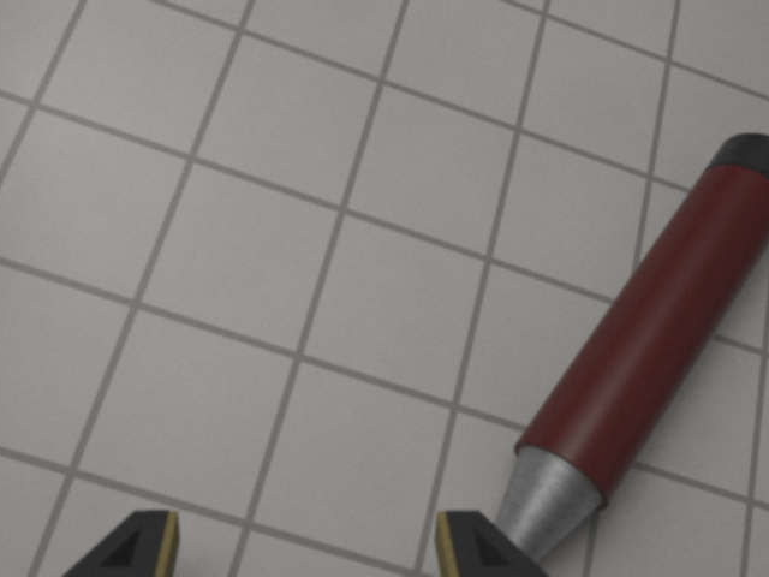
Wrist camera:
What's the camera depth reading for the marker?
14.0 centimeters.
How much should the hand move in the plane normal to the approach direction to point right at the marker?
Right 5.9 centimeters, up 1.3 centimeters.
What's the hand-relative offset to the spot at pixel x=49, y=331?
Left 4.4 centimeters, up 1.5 centimeters, forward 3.2 centimeters.
